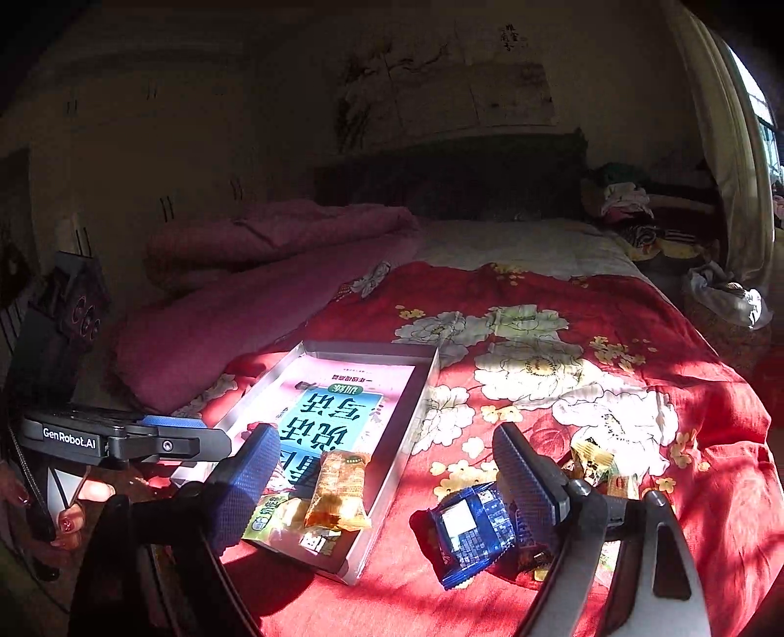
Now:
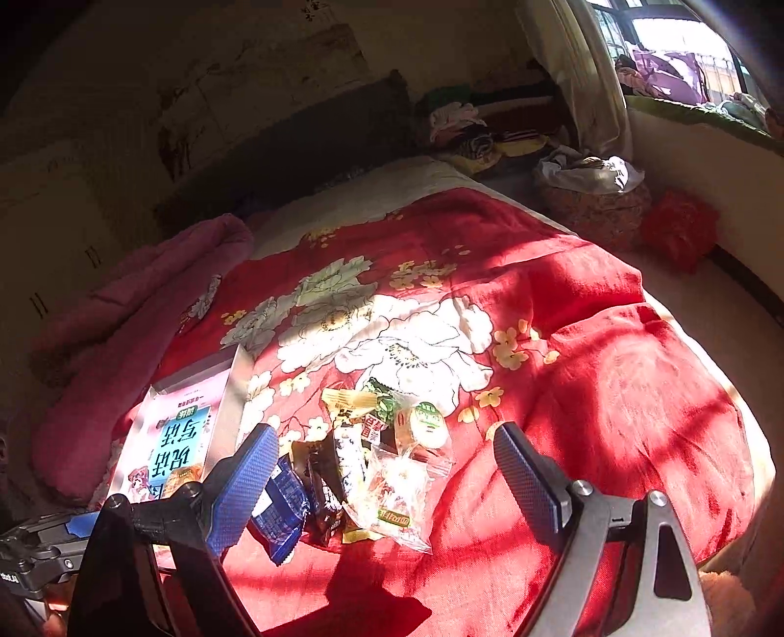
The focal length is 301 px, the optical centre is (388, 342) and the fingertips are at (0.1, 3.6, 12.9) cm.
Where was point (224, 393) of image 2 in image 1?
[413, 391]
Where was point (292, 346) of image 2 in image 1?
[492, 374]
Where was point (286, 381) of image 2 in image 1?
[490, 408]
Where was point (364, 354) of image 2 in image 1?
[581, 413]
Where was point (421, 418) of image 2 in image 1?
[633, 486]
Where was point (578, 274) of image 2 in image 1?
[738, 406]
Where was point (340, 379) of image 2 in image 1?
[555, 428]
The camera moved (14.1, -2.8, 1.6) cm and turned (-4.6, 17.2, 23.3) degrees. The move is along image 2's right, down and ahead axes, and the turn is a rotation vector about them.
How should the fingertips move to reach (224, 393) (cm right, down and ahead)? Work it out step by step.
Match in image 1: (413, 391)
Lens distortion: too large to triangulate
Depth by eye ≈ 30.0 cm
Right of the camera ≈ -18.4 cm
Down from the camera ≈ 5.7 cm
Offset = (right, down, depth) - fingertips = (-18.4, 5.7, 30.0) - (0.1, 3.6, 12.9) = (-18.5, 2.1, 17.1) cm
Between the fingers? no
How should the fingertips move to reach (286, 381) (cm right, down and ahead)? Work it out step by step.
Match in image 1: (490, 408)
Lens distortion: too large to triangulate
Depth by eye ≈ 31.4 cm
Right of the camera ≈ -11.1 cm
Down from the camera ≈ 4.3 cm
Offset = (right, down, depth) - fingertips = (-11.1, 4.3, 31.4) - (0.1, 3.6, 12.9) = (-11.2, 0.7, 18.5) cm
Between the fingers? no
